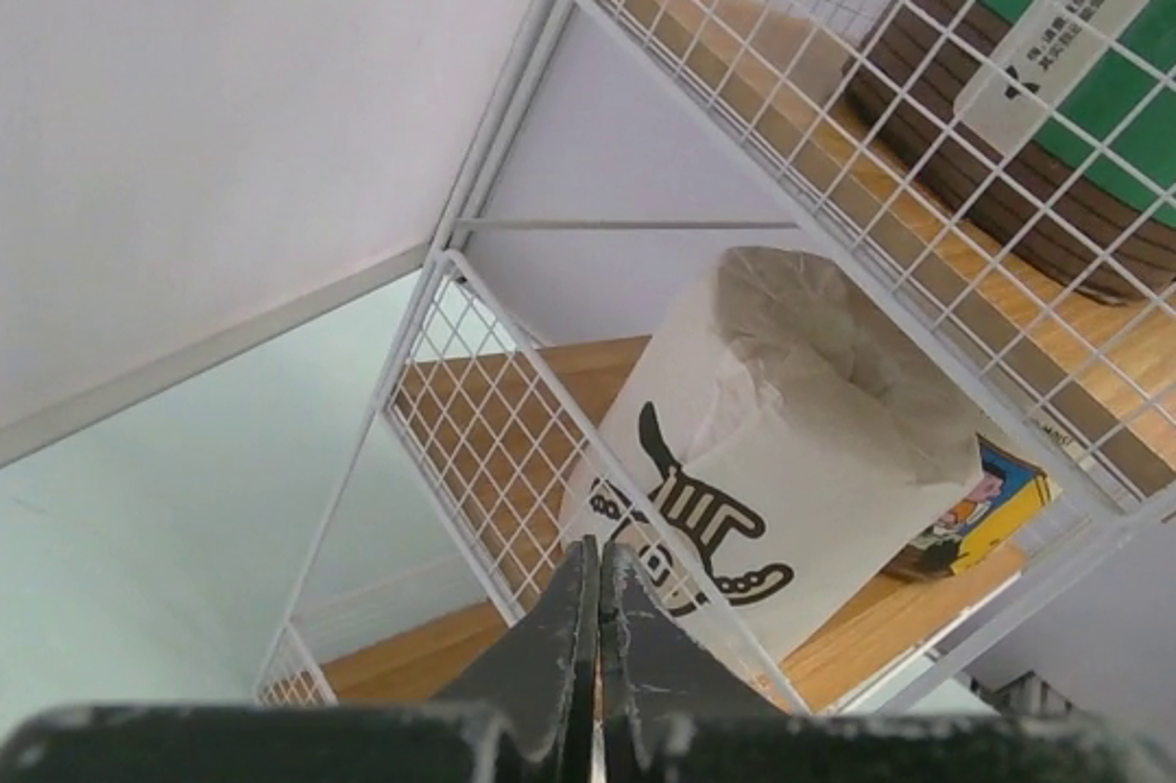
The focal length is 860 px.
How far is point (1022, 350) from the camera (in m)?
0.168
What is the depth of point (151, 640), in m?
0.463
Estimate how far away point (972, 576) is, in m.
0.415
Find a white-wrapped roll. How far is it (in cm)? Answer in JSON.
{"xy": [775, 456], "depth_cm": 22.4}
